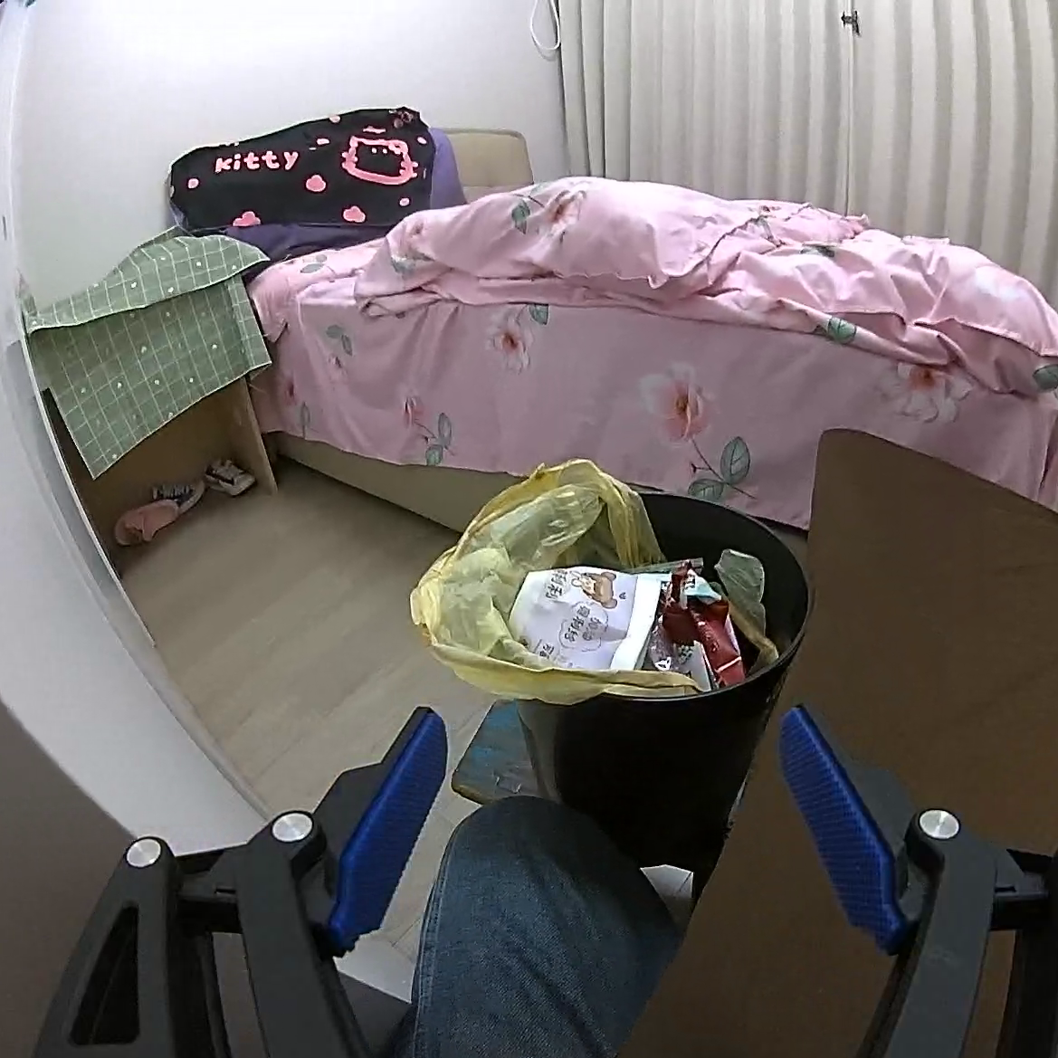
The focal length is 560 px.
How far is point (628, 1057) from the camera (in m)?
0.136
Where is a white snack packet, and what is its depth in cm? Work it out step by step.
Location: (583, 624)
Edge pixels: (511, 612), (653, 625)
Apparent size = sqrt((653 - 511)^2 + (625 - 612)^2) = 143 px
True size ≈ 8.7 cm
Depth = focal length * true size / apparent size = 560 * 8.7 / 143 = 34.1 cm
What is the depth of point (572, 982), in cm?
24.4
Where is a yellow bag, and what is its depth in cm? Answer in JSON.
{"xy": [471, 596], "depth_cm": 33.4}
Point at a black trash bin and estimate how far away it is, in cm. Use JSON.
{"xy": [662, 751], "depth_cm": 31.0}
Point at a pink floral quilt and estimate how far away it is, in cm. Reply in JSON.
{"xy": [662, 300], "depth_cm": 63.0}
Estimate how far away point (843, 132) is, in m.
1.556
